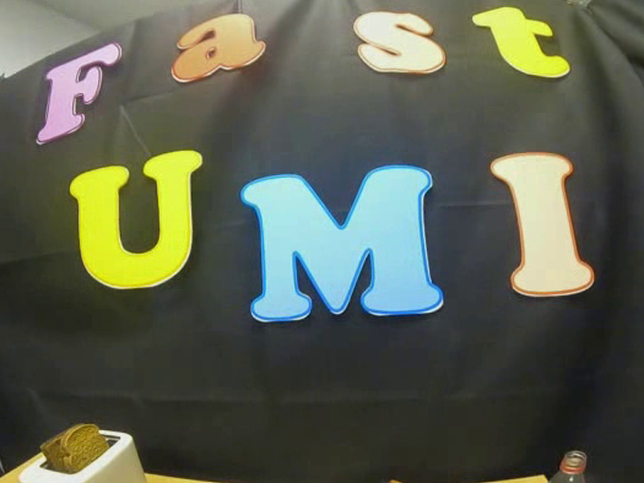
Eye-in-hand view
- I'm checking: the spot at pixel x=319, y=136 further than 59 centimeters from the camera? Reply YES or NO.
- YES
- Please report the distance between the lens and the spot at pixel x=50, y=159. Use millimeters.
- About 771 millimeters
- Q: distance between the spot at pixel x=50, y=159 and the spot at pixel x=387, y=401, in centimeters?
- About 95.4 centimeters
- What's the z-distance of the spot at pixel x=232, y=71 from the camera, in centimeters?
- About 78.6 centimeters
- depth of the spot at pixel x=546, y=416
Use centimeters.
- About 59.4 centimeters
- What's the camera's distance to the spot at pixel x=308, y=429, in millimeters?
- About 637 millimeters
